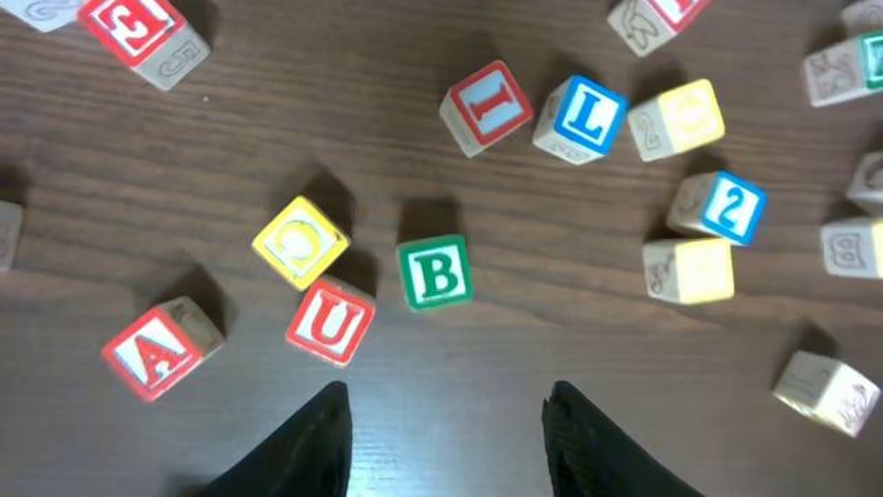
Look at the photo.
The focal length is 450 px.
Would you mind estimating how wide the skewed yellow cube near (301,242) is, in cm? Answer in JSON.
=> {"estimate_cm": 3}
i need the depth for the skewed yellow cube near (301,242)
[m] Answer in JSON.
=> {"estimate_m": 0.19}
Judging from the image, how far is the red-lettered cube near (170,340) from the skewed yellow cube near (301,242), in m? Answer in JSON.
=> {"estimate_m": 0.07}
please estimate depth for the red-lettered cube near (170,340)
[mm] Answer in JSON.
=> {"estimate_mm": 185}
